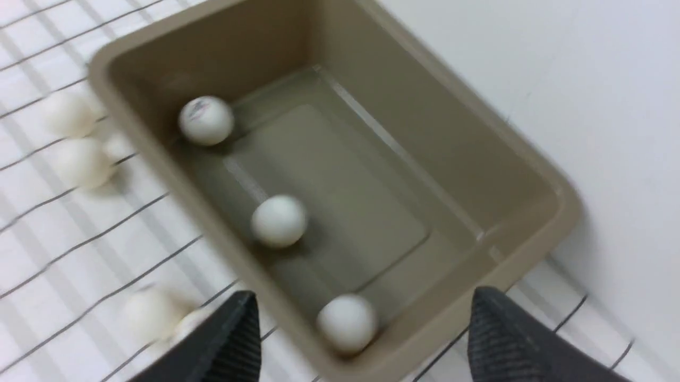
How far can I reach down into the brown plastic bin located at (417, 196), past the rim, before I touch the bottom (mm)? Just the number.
89
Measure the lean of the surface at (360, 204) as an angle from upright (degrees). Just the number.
90
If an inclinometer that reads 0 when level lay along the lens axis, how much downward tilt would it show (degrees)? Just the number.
62
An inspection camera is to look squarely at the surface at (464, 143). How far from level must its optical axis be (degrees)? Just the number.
10
